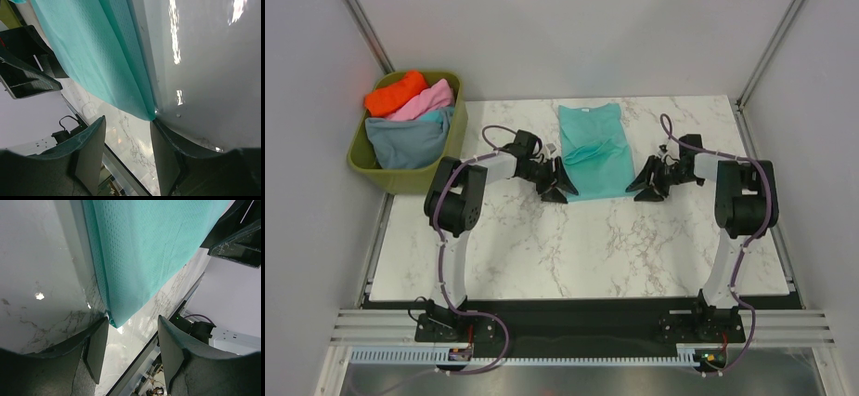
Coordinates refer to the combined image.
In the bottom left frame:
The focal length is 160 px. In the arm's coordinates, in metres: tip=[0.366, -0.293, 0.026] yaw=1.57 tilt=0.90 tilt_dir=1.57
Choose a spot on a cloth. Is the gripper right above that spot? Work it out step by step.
Cloth: pixel (155, 253)
Spot straight below the gripper: (128, 316)
Offset right in the picture ≈ 0.033 m
Offset up in the picture ≈ 0.053 m
Picture right, in the arm's axes = (cos(yaw), sin(yaw)) = (cos(1.57), sin(1.57)) = (0.001, 1.000)
Picture up, in the arm's axes = (-sin(yaw), cos(yaw)) = (-1.000, 0.001)
Move = offset right × picture right + offset up × picture up = 0.033 × (0.001, 1.000) + 0.053 × (-1.000, 0.001) = (-0.053, 0.033) m
Target = tip + move = (0.366, -0.293) + (-0.053, 0.033) = (0.313, -0.260) m
Distance to move = √((-0.053)² + 0.033²) = 0.062 m
Lined up (within 0.02 m)? 0.062 ≥ 0.02, so no
